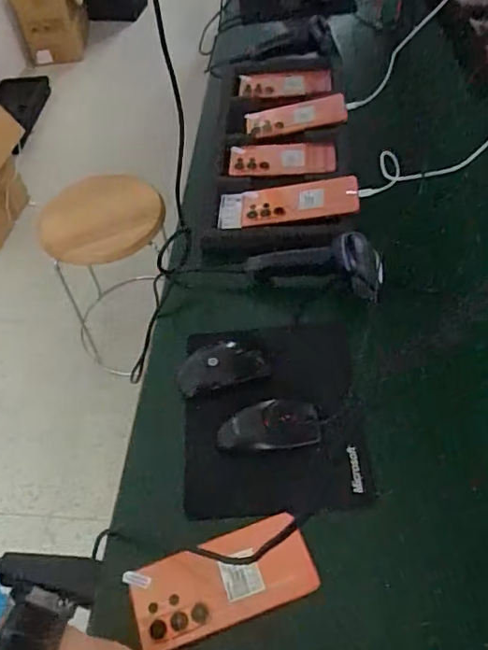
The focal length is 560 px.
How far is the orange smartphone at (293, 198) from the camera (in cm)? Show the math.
Edges: (240, 211), (359, 194)
Real size parallel to the image plane ≈ 17.5 cm
Size in pixels = √((359 - 240)² + (211 - 194)²) = 120 px
Distance = focal length · real size / size in pixels = 560 · 17.5 / 120 = 81.7 cm
